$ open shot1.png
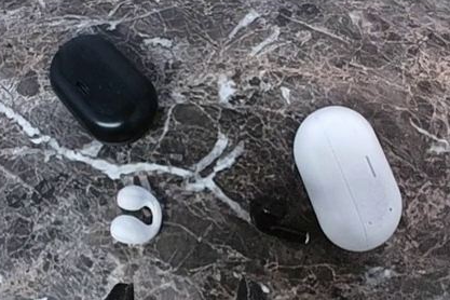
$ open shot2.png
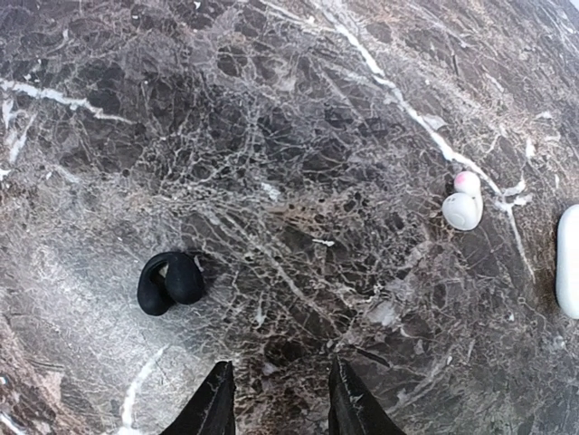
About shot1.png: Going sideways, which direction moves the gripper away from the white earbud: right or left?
right

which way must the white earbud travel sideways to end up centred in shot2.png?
left

